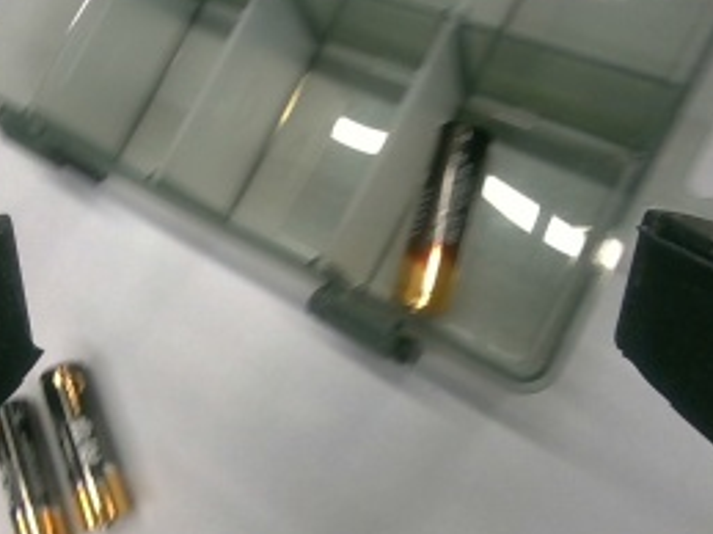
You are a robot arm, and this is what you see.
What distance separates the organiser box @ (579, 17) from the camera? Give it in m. Roughly 0.168 metres from the viewpoint.
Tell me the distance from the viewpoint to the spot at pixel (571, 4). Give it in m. It's about 0.169 metres away.
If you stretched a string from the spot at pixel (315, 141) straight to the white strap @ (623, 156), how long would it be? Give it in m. No white strap in view, so I can't say.
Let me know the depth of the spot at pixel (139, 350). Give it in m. 0.181 metres or so.
